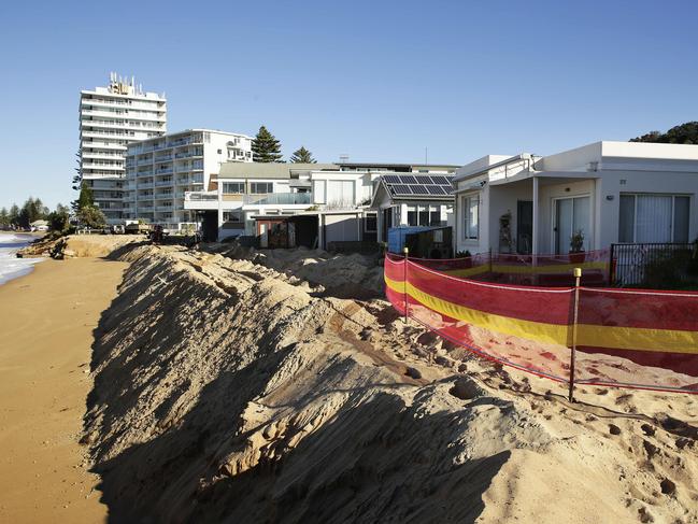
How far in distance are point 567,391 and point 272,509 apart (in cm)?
356

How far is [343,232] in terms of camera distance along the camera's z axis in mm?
35781

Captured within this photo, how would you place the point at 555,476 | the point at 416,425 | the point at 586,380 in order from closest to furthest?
the point at 555,476 < the point at 416,425 < the point at 586,380

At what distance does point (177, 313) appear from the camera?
47.0ft

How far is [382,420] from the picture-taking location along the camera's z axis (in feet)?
18.5

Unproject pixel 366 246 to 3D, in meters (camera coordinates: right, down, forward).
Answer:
(1.00, -0.87, 33.03)

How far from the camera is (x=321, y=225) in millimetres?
35625

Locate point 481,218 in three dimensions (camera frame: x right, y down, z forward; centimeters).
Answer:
(461, -150, 1989)

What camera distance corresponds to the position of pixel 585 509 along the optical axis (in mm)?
3701

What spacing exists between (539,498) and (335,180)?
133 ft

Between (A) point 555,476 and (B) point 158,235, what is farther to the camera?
(B) point 158,235

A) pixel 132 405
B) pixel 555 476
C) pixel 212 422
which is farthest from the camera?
pixel 132 405

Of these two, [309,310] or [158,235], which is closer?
[309,310]

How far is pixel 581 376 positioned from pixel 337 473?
10.2 ft

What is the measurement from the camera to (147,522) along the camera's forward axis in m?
6.96

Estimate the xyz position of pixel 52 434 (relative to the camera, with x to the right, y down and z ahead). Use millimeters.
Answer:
(-5019, 2910, 9656)

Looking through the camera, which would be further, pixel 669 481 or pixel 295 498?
pixel 295 498

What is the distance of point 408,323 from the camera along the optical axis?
10062 mm

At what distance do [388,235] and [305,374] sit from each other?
18.7 meters

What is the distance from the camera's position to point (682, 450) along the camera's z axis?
5.09m

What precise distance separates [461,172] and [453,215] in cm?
350

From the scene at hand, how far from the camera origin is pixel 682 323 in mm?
6129

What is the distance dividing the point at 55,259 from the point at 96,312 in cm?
3384
